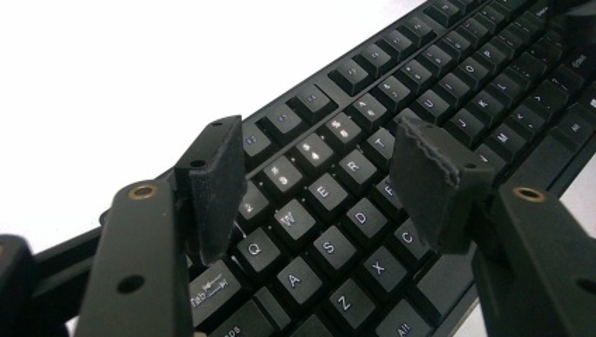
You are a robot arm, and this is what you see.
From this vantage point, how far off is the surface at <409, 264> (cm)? Relative to the camera, the surface at <409, 264> sits at a depth of 12.5 cm.
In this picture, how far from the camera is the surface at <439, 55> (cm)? The camera is separated from the surface at <439, 55> by 17.1 cm.
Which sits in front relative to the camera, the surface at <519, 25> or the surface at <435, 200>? Of the surface at <519, 25> and the surface at <435, 200>, nearest the camera position is the surface at <435, 200>.
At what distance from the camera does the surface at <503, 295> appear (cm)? Relative to the camera, the surface at <503, 295> sits at a depth of 6.1 cm.
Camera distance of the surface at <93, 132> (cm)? In camera coordinates, the surface at <93, 132> has a depth of 16.1 cm.
